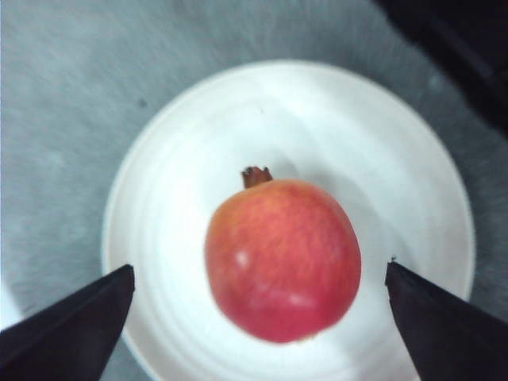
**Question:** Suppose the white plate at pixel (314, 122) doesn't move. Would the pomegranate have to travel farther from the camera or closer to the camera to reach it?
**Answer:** farther

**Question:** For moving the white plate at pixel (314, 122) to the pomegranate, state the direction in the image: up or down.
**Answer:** down

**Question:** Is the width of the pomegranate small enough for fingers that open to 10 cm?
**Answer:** yes

